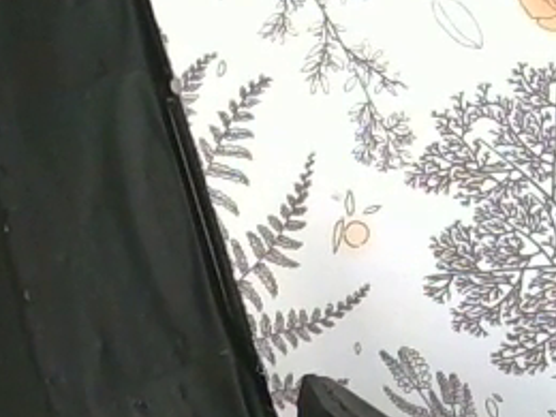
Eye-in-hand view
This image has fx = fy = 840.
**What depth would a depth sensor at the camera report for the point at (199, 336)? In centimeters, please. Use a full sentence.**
Along the camera's viewing axis, the point at (199, 336) is 25.9 centimeters out.

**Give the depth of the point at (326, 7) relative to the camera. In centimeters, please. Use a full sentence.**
In this image, the depth of the point at (326, 7) is roughly 27.0 centimeters.

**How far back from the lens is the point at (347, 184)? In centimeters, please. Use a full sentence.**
The camera depth at the point at (347, 184) is 25.9 centimeters.

